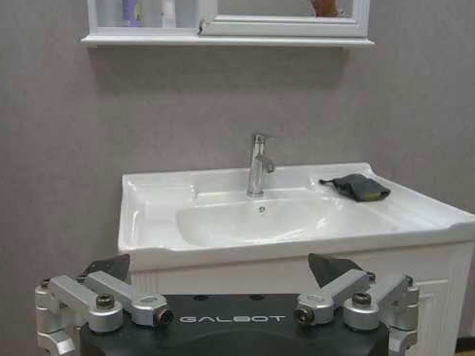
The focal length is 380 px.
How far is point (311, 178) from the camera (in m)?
1.222
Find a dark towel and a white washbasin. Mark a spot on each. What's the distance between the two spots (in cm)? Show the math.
Dark towel: at (355, 187), depth ≈ 111.2 cm
White washbasin: at (182, 217), depth ≈ 104.1 cm
Difference across the image ≈ 50.6 cm
Depth difference = 111.2 - 104.1 = 7.1 cm
Total distance = √(difference across the image² + depth difference²) = √(50.6² + 7.1²) = 51.1 cm
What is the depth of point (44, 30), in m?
1.023
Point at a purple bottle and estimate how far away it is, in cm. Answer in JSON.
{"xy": [132, 15], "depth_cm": 98.6}
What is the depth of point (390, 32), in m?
1.195
